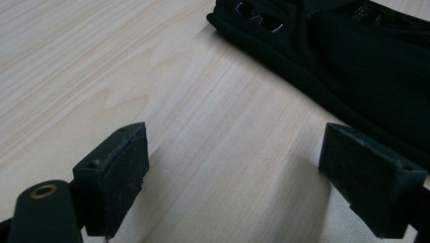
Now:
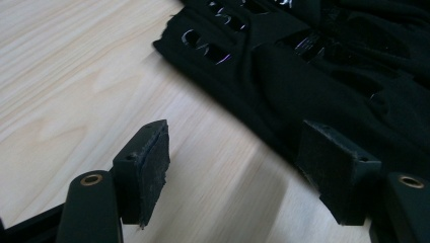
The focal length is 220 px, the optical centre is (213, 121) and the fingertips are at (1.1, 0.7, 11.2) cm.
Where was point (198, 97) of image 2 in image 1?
[252, 67]
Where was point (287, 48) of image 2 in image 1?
[343, 15]
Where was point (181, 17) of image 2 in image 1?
out of view
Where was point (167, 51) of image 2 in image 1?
[221, 23]
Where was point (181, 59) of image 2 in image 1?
[233, 31]
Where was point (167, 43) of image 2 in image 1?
[221, 15]
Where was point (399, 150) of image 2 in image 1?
out of view
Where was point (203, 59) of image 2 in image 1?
[258, 27]
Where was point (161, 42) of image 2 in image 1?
[215, 14]
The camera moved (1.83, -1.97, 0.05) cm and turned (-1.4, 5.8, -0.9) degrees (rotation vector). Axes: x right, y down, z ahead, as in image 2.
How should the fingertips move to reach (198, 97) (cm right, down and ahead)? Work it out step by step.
Match in image 1: (252, 67)
Lens distortion: small
Corrected for the turn = (252, 67) rotated by (1.4, -5.8, 0.9) degrees = (230, 62)
Disparity in y = 62 - 97 = -35 px
Pixels from centre = 62 - 121 = -59 px
Depth = (focal length * move down - pixels from centre * move ahead) / disparity = (220 * (-1.97) - (-59) * 0.05) / (-35) = (-433.4 - (-2.95)) / (-35) = -430.45 / (-35) = 12.3 cm
Right of the camera = (x - centre x) * depth / focal length = (198 - 213) * 12.3 / 220 = -0.8 cm
Down from the camera = (y - centre y) * depth / focal length = (97 - 121) * 12.3 / 220 = -1.3 cm
Offset = (right, down, depth) - fingertips = (-0.8, -1.3, 12.3) - (1.1, 0.7, 11.2) = (-1.9, -2.0, 1.1) cm
Between the fingers? no
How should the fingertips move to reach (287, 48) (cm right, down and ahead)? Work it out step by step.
Match in image 1: (343, 15)
Lens distortion: small
Corrected for the turn = (343, 15) rotated by (1.4, -5.8, 0.9) degrees = (317, 16)
Disparity in y = 16 - 48 = -32 px
Pixels from centre = 16 - 121 = -105 px
Depth = (focal length * move down - pixels from centre * move ahead) / disparity = (220 * (-1.97) - (-105) * 0.05) / (-32) = (-433.4 - (-5.25)) / (-32) = -428.15 / (-32) = 13.4 cm
Right of the camera = (x - centre x) * depth / focal length = (287 - 213) * 13.4 / 220 = 4.5 cm
Down from the camera = (y - centre y) * depth / focal length = (48 - 121) * 13.4 / 220 = -4.4 cm
Offset = (right, down, depth) - fingertips = (4.5, -4.4, 13.4) - (1.1, 0.7, 11.2) = (3.4, -5.1, 2.2) cm
Between the fingers? no
